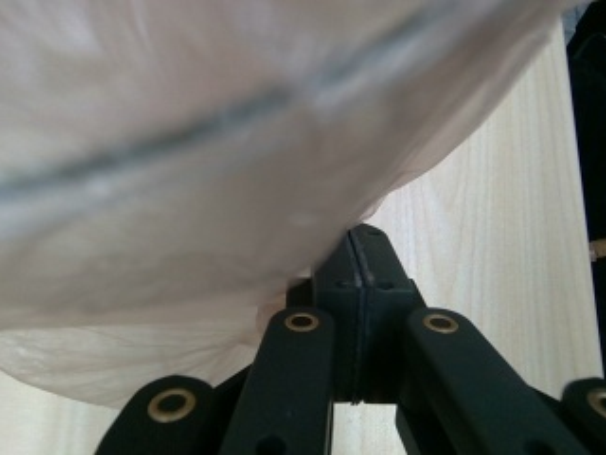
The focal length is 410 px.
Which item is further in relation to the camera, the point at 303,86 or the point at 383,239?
the point at 303,86

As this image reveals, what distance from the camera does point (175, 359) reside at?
6.78 inches

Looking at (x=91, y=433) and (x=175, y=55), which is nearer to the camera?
(x=91, y=433)

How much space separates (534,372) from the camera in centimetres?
17.4

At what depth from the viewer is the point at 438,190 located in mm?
194

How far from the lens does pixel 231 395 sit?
64 millimetres

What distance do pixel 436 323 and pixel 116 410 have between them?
0.146 meters

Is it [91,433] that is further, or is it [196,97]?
[196,97]

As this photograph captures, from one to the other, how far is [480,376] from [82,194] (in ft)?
0.617

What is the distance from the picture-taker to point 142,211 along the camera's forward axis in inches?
7.43

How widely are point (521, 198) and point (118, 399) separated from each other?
0.654 ft

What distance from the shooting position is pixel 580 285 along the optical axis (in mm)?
184

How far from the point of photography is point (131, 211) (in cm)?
18.9

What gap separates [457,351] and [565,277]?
0.155 metres

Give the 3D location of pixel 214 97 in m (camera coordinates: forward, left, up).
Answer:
(0.205, 0.044, 0.065)

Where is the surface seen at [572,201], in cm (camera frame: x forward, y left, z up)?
(19.4, -13.0, 1.2)

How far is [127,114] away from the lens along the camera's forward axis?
0.666 feet

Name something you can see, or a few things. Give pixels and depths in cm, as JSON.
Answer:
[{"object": "plastic bag", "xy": [142, 190], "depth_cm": 19.2}]
